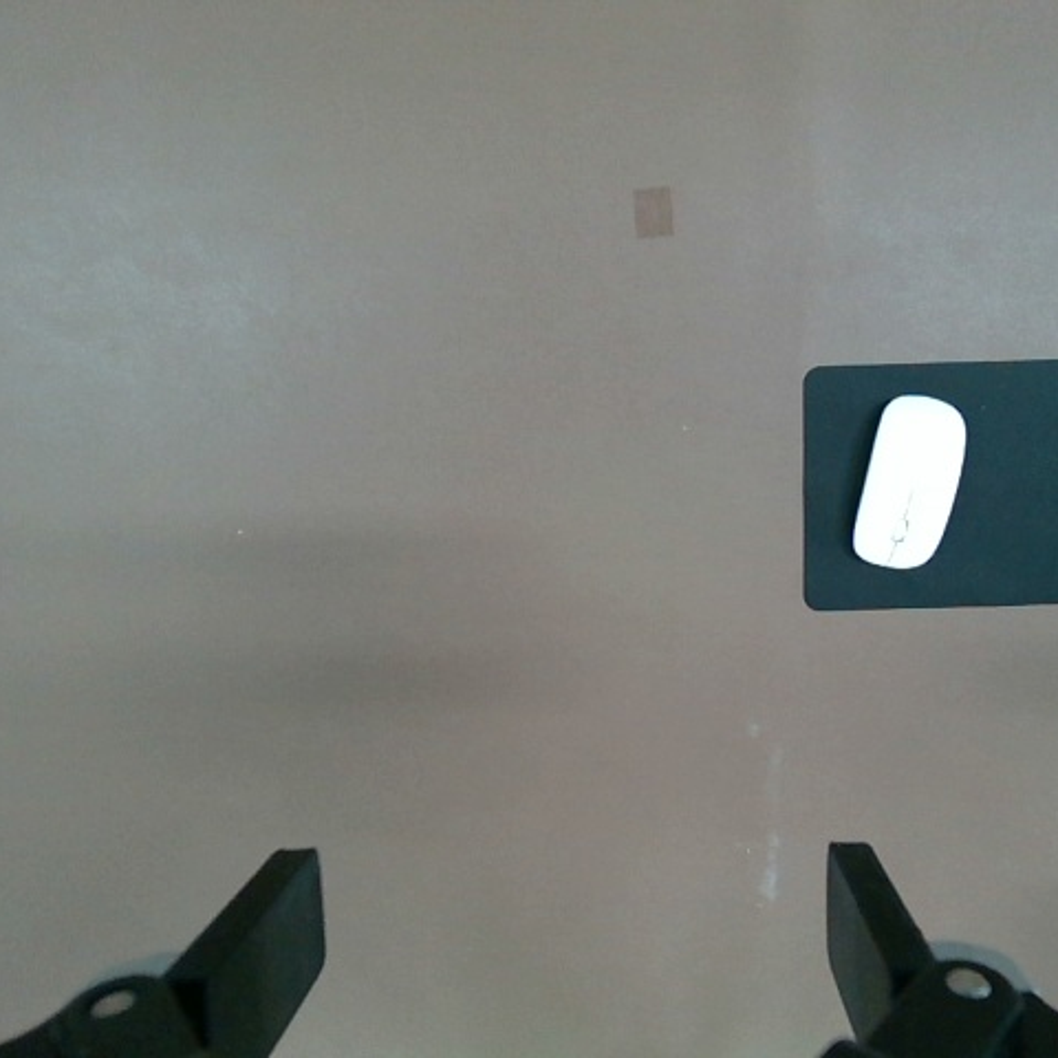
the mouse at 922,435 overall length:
11.3 centimetres
